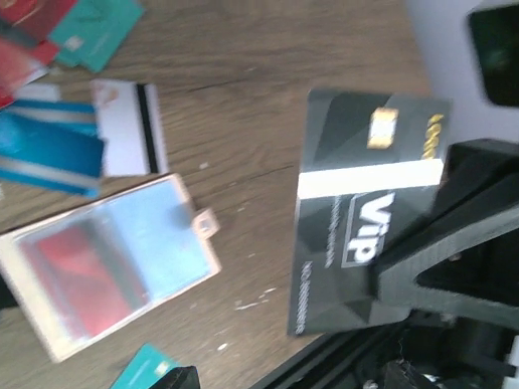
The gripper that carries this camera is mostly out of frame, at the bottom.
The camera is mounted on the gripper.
The hand-frame displacement from the fingertips to the black VIP card seen at 374,150 is 2.6 cm right, 4.6 cm up and 5.6 cm forward.
The hand-frame displacement from the fingertips to the blue card seen at 21,150 is 21.0 cm left, 1.1 cm up and 23.4 cm forward.
For the fingertips to be even with the teal card seen at 149,366, the arm must advance 19.8 cm.
For alignment with the teal card seen at 149,366, the direction of travel is left.
